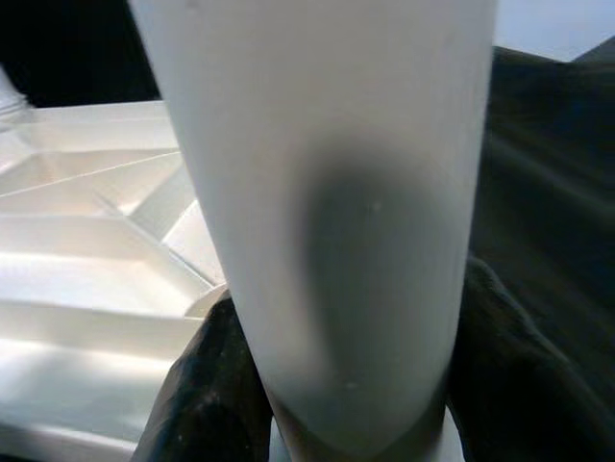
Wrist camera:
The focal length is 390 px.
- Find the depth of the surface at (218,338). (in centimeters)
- Looks like 6.4cm.
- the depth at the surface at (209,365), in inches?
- Somewhere near 2.4in.
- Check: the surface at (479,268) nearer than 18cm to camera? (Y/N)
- Y.
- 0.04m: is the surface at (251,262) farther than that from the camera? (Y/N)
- Y.
